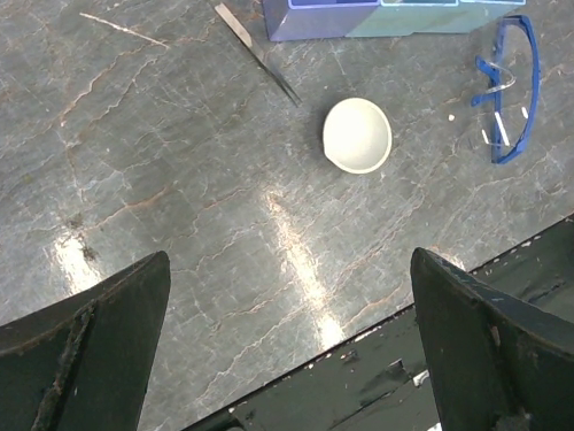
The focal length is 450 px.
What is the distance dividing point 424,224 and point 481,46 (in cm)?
19.7

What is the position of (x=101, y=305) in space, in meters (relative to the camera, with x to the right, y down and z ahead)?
(-0.040, 0.020, 0.099)

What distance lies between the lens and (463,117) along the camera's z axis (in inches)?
17.60

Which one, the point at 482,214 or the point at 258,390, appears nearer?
the point at 258,390

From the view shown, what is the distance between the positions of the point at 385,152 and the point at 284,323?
0.570ft

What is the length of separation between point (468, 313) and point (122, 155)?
31.1cm

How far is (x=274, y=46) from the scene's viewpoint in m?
0.388

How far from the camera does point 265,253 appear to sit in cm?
38.5

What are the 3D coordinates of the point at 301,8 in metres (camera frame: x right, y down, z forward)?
(0.010, -0.151, 0.323)

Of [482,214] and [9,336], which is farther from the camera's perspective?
[482,214]

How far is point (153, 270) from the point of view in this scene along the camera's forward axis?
13.3 centimetres

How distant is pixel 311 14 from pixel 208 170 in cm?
14.7

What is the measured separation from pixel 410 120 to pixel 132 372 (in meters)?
0.374

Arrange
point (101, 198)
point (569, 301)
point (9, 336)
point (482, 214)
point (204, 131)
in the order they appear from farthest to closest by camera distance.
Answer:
point (569, 301) → point (482, 214) → point (204, 131) → point (101, 198) → point (9, 336)

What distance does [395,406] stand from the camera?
418mm

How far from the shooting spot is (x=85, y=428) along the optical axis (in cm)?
9.1

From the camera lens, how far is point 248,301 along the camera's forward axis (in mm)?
381

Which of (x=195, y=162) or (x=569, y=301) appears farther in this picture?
(x=569, y=301)

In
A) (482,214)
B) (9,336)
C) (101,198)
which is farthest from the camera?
(482,214)

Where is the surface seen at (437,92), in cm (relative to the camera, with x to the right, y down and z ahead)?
(15.0, -12.2, 43.8)

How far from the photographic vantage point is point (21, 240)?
0.330m

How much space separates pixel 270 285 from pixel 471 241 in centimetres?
21.2

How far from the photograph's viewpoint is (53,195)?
1.104 feet
